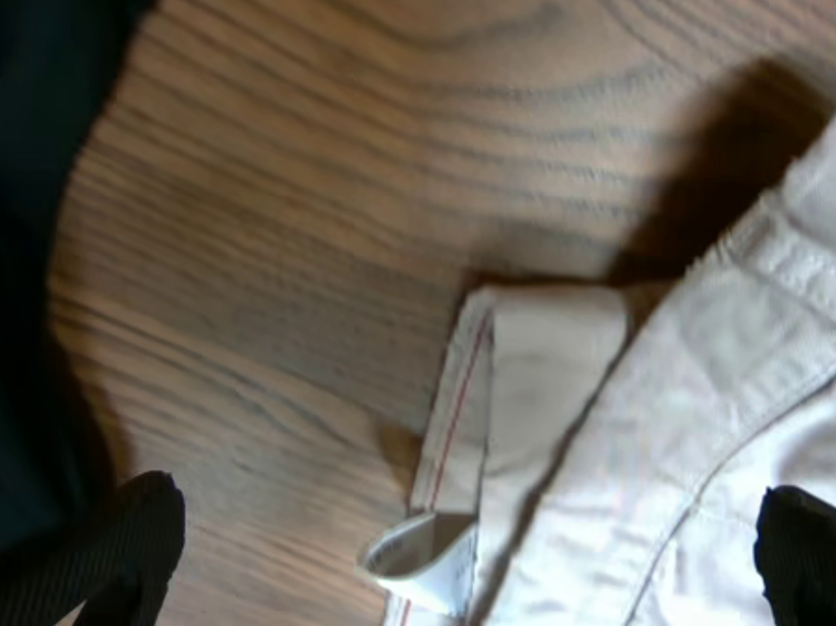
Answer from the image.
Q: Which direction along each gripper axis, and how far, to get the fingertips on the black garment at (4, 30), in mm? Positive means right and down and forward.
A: [-100, -67, 69]
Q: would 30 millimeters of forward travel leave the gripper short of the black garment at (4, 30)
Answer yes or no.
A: yes
